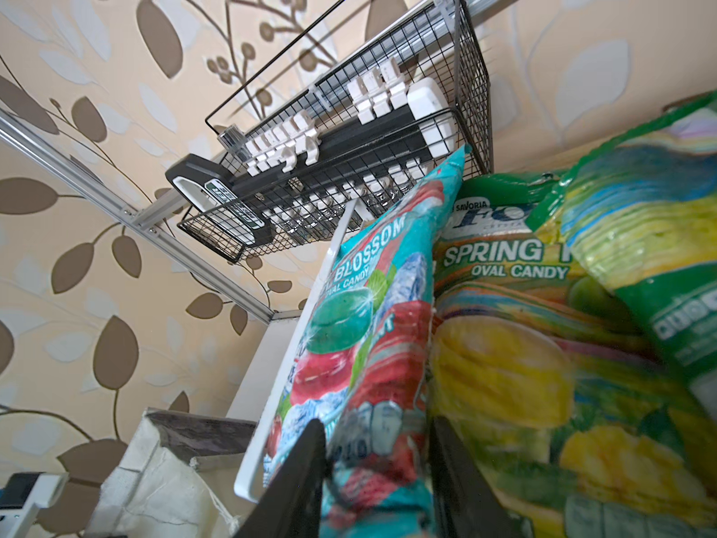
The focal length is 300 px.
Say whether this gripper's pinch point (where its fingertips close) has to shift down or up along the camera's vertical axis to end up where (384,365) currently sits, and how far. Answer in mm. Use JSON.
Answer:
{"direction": "up", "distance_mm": 22}

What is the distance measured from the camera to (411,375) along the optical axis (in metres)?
0.084

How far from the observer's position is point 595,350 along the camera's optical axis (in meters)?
0.096

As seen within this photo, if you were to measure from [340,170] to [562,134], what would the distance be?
0.906 feet

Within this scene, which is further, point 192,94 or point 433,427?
point 192,94

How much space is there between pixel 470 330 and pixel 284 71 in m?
0.401

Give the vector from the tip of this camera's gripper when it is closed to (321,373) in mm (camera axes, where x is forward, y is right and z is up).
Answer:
(43, -22, 4)

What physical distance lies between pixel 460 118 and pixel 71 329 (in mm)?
857

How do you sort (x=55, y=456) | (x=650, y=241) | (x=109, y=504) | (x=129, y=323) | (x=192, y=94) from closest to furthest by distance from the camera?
1. (x=650, y=241)
2. (x=109, y=504)
3. (x=192, y=94)
4. (x=55, y=456)
5. (x=129, y=323)

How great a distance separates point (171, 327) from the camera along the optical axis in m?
0.821

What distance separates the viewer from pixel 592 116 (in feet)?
1.039

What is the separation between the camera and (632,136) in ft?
0.321

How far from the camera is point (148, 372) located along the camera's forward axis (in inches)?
30.34

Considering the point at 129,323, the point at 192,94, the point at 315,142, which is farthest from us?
the point at 129,323

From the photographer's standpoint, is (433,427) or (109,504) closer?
(433,427)

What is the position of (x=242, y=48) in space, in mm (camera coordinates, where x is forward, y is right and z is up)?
(382, -144, 260)

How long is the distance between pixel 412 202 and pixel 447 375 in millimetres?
70

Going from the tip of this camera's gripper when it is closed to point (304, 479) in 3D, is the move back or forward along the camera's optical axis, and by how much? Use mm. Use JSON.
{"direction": "back", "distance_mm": 26}

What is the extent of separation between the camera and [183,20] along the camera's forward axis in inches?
14.98

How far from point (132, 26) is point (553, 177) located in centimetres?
53.8

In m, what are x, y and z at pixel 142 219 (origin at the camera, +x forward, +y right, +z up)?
(0.731, -0.498, 0.108)

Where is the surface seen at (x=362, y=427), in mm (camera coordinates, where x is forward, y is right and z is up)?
(79, 1, -39)

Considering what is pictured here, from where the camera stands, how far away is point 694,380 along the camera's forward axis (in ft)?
0.212

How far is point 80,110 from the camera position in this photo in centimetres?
56.3

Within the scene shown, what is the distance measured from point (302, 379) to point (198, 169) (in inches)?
10.94

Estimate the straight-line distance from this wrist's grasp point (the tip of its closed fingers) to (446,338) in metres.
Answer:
0.044

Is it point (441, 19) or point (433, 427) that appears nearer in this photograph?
point (433, 427)
